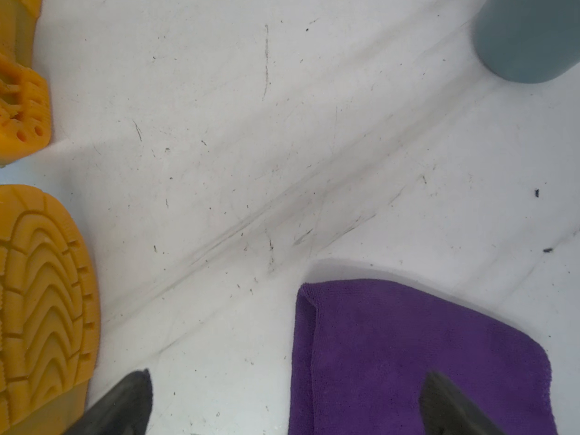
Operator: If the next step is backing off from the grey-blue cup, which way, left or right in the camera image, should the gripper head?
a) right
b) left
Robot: b
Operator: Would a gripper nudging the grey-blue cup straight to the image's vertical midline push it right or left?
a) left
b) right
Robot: a
